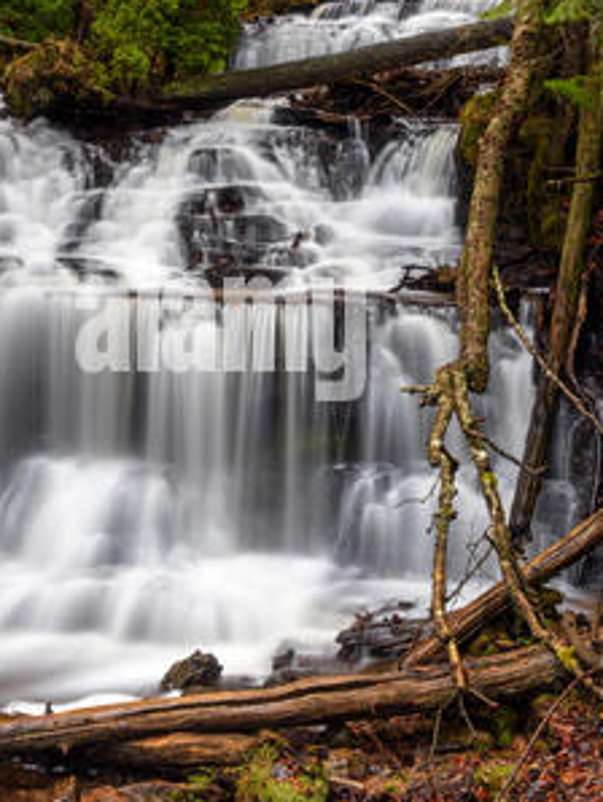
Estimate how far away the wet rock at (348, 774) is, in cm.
448.4
